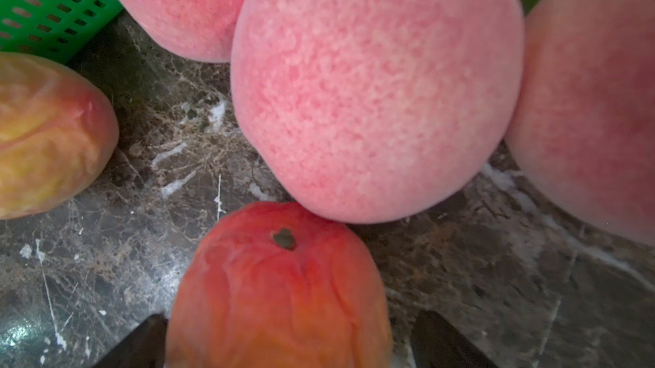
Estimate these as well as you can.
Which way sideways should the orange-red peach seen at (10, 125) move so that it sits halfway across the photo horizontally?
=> right
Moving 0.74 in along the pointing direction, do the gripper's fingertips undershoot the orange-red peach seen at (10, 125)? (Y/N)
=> Y
